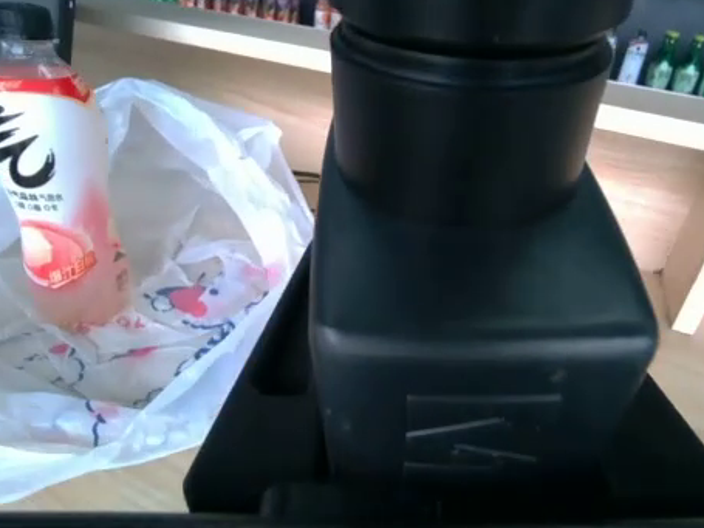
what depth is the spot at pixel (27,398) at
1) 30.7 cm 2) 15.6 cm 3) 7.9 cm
1) 30.7 cm
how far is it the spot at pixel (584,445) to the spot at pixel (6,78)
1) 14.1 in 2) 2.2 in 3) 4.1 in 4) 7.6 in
1) 14.1 in
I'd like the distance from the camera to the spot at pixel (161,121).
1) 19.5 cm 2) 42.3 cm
2) 42.3 cm
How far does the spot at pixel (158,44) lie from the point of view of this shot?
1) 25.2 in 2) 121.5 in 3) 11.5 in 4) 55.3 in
1) 25.2 in
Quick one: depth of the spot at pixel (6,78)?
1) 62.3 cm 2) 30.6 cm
2) 30.6 cm
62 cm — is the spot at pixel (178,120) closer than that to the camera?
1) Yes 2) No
1) Yes
